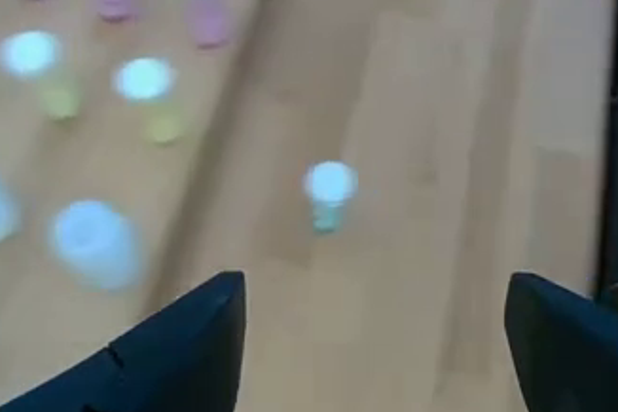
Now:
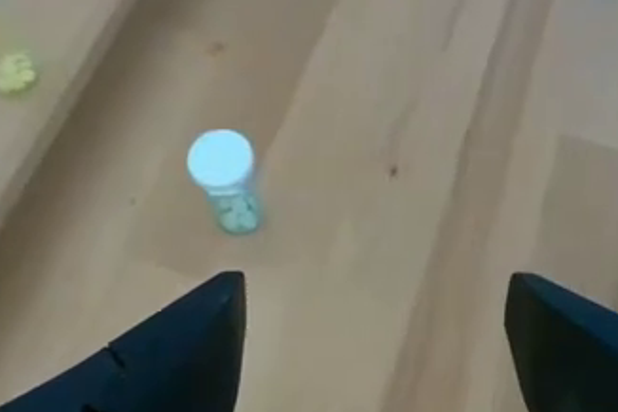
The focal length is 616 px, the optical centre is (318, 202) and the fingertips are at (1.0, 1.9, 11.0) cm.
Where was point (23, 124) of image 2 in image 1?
[177, 167]
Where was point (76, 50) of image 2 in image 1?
[204, 110]
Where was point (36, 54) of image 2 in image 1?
[176, 114]
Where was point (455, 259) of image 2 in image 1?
[476, 245]
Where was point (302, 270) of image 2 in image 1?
[372, 257]
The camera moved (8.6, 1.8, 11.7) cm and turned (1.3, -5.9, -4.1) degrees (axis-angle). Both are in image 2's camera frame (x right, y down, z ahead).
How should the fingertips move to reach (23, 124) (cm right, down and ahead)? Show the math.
Match in image 1: (177, 167)
Lens distortion: small
Corrected for the turn = (177, 167) rotated by (-1.3, 5.9, 4.1) degrees = (245, 174)
Shift in x = 245 - 23 = 222 px
Pixels from centre = 245 - 318 = -73 px
Depth = (focal length * move right - pixels from centre * move ahead) / shift = (616 * 8.6 - (-73) * 11.7) / 222 = (5297.6 - (-854.1)) / 222 = 6151.7 / 222 = 27.7 cm
Right of the camera = (x - centre x) * depth / focal length = (23 - 318) * 27.7 / 616 = -13.3 cm
Down from the camera = (y - centre y) * depth / focal length = (124 - 202) * 27.7 / 616 = -3.5 cm
Offset = (right, down, depth) - fingertips = (-13.3, -3.5, 27.7) - (1.0, 1.9, 11.0) = (-14.3, -5.4, 16.7) cm
Would closing now pinch that exact spot? no
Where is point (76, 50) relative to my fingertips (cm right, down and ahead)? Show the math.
Match in image 1: (204, 110)
Lens distortion: small
Corrected for the turn = (204, 110) rotated by (-1.3, 5.9, 4.1) degrees = (275, 120)
Shift in x = 275 - 76 = 199 px
Pixels from centre = 275 - 318 = -43 px
Depth = (focal length * move right - pixels from centre * move ahead) / shift = (616 * 8.6 - (-43) * 11.7) / 199 = (5297.6 - (-503.1)) / 199 = 5800.7 / 199 = 29.1 cm
Right of the camera = (x - centre x) * depth / focal length = (76 - 318) * 29.1 / 616 = -11.4 cm
Down from the camera = (y - centre y) * depth / focal length = (50 - 202) * 29.1 / 616 = -7.2 cm
Offset = (right, down, depth) - fingertips = (-11.4, -7.2, 29.1) - (1.0, 1.9, 11.0) = (-12.4, -9.1, 18.1) cm
Would closing now pinch that exact spot? no
